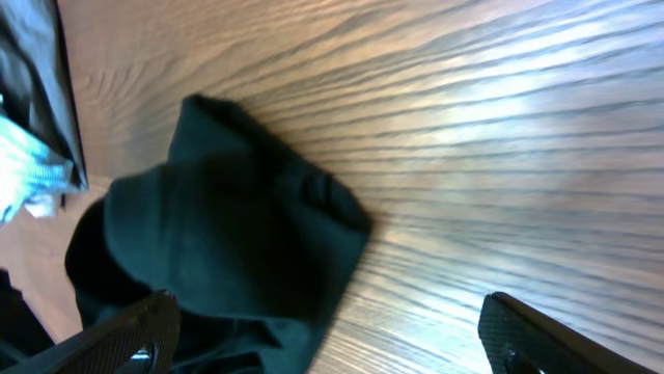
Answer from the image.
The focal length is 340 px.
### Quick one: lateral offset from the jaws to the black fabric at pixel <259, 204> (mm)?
40 to the left

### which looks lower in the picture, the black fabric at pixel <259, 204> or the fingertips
the fingertips

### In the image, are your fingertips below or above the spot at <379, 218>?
below

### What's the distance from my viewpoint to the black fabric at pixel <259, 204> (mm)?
194

